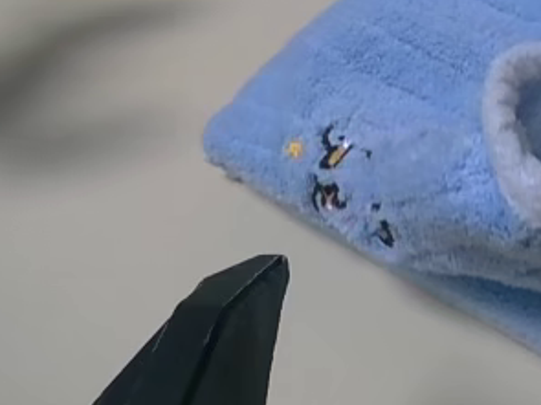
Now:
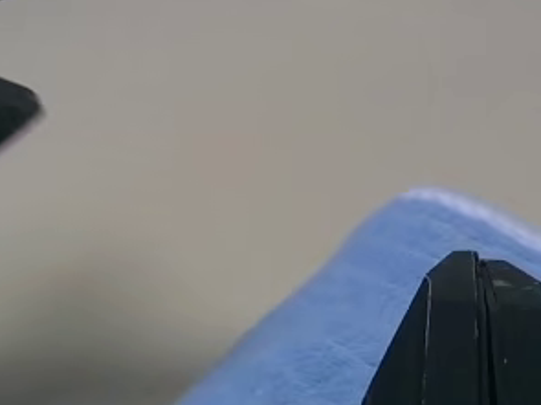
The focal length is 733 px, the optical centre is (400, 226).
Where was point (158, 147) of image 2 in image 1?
out of view
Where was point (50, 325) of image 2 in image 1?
[135, 43]
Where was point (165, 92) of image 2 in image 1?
out of view
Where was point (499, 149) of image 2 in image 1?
out of view
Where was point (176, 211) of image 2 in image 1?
out of view
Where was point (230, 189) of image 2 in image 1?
out of view
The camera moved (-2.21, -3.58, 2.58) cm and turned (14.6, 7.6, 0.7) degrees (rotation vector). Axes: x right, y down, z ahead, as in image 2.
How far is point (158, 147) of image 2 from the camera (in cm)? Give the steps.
In image 1: out of view, so can't triangulate
Estimated depth ~ 39.1 cm
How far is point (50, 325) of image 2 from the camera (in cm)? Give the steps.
In image 1: (135, 43)
Lens distortion: small
With the camera's turn undone = (135, 43) rotated by (-14.6, -7.6, -0.7) degrees = (28, 233)
Shift in y = 233 - 325 = -92 px
Pixels from centre = 233 - 226 = 7 px
Depth = (focal length * move down - pixels from centre * move ahead) / shift = (733 * (-3.58) - 7 * 2.58) / (-92) = (-2624.14 - 18.06) / (-92) = -2642.2 / (-92) = 28.7 cm
